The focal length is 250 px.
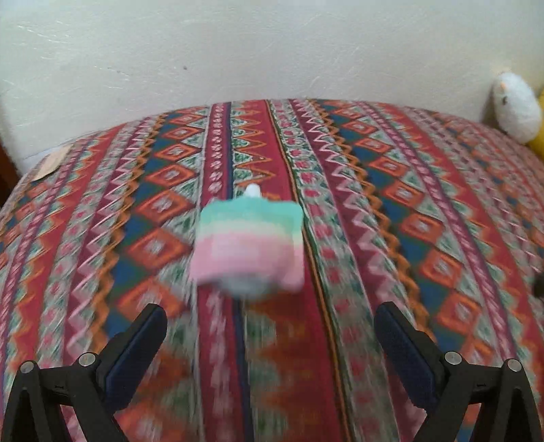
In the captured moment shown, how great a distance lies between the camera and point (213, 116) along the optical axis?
27.7 centimetres

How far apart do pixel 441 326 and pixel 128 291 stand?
0.198 m

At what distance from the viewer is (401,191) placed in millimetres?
202

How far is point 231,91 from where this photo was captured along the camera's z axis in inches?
15.23

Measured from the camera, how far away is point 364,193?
0.197m

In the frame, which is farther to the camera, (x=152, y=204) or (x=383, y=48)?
(x=383, y=48)

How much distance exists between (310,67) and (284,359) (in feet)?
1.412

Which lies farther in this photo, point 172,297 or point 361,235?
point 361,235

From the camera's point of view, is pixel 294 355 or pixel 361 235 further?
pixel 361 235

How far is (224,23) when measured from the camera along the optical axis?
29.6 cm

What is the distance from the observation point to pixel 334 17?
300 mm

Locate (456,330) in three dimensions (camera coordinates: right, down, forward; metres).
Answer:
(0.121, 0.066, 0.123)

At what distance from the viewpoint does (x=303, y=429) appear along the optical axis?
0.311 feet

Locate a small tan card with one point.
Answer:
(50, 163)

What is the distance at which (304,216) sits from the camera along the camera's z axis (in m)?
0.179

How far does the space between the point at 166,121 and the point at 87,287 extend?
220 millimetres

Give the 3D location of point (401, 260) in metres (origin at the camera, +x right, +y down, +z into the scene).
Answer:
(0.089, 0.022, 0.157)

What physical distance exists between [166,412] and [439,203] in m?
0.257
